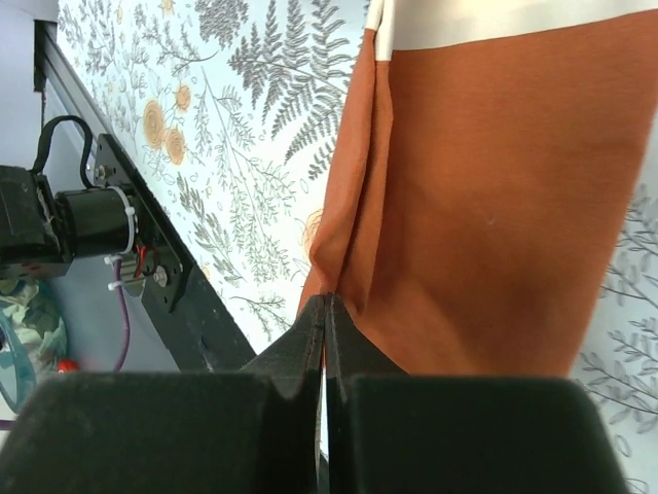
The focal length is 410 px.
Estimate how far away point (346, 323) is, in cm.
11.0
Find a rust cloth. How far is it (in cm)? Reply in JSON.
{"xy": [485, 165], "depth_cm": 15.0}
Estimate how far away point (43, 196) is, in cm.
33.5
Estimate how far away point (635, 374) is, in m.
0.135
